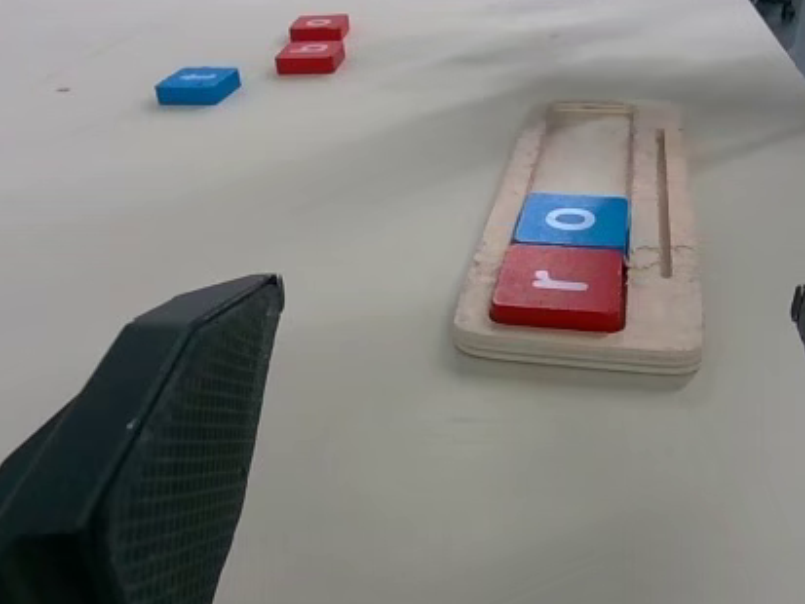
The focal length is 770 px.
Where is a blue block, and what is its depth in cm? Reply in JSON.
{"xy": [554, 219], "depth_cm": 21.4}
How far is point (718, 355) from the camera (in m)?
0.190
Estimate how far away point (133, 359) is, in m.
0.071
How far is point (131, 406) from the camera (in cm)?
6.5
